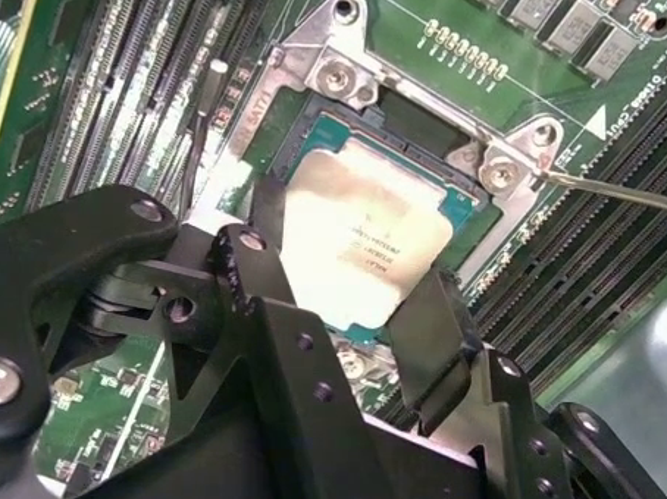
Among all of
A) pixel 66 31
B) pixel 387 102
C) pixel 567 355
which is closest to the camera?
pixel 66 31

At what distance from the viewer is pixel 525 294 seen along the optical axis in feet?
0.550

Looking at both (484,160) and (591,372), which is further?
(591,372)

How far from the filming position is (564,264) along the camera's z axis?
163mm

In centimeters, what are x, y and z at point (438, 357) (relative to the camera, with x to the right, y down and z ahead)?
(2.3, 2.4, 12.9)

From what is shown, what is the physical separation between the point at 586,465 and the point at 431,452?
0.121ft

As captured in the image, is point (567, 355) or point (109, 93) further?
point (567, 355)

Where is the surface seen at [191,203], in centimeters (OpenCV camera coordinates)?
(-3.7, -1.2, 15.2)

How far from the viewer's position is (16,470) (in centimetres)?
5.9

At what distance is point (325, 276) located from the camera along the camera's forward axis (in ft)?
0.510

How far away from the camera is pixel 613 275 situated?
165mm

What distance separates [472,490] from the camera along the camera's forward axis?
8.5cm

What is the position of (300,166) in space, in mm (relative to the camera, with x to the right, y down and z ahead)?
(-8, -20, 141)

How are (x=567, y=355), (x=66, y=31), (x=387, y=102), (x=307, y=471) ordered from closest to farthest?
1. (x=307, y=471)
2. (x=66, y=31)
3. (x=387, y=102)
4. (x=567, y=355)

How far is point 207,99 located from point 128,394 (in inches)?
4.08

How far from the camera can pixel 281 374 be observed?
0.251 ft

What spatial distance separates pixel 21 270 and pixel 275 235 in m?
0.059

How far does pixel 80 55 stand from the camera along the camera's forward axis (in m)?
0.132

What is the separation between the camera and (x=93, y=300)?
0.098 m

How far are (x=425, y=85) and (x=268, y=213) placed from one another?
48 millimetres

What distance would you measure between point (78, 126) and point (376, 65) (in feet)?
0.240

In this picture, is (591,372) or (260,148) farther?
(591,372)

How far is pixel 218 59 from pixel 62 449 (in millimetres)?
150
